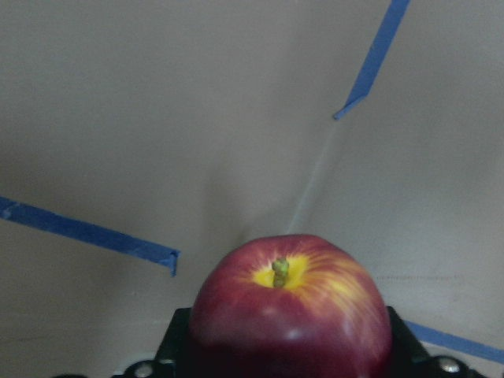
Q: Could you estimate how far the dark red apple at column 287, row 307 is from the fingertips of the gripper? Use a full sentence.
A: The distance from the fingertips to the dark red apple at column 287, row 307 is 4 cm.
